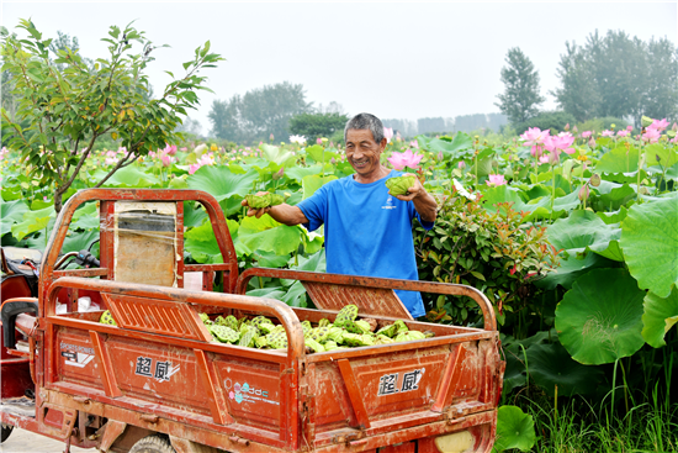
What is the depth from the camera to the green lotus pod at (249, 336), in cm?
291.4
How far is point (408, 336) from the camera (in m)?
3.144
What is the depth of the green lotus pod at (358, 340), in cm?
296.5
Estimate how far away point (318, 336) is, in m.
2.976
